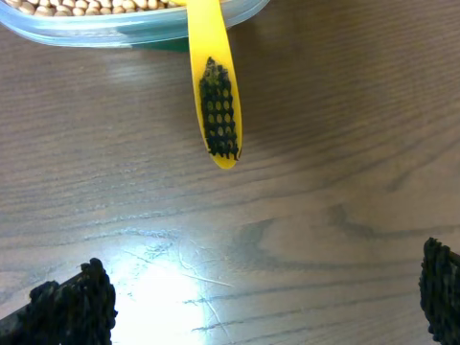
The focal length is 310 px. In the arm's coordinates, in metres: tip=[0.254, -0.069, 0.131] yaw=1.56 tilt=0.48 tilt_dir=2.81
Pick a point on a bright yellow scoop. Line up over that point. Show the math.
Bright yellow scoop: pixel (215, 81)
Where the gripper would land: (226, 220)
Gap right in the picture ~ -0.011 m
Gap up in the picture ~ 0.081 m
Picture right, in the arm's axes = (cos(yaw), sin(yaw)) = (cos(1.56), sin(1.56)) = (0.011, 1.000)
Picture up, in the arm's axes = (-sin(yaw), cos(yaw)) = (-1.000, 0.011)
Move = gap right * picture right + gap up * picture up = -0.011 * (0.011, 1.000) + 0.081 * (-1.000, 0.011) = (-0.081, -0.010) m
Goal = tip + move = (0.254, -0.069) + (-0.081, -0.010) = (0.173, -0.079) m
Distance to move = sqrt((-0.081)**2 + (-0.010)**2) = 0.082 m
Lined up already (within 0.02 m)? 0.082 >= 0.02, so no
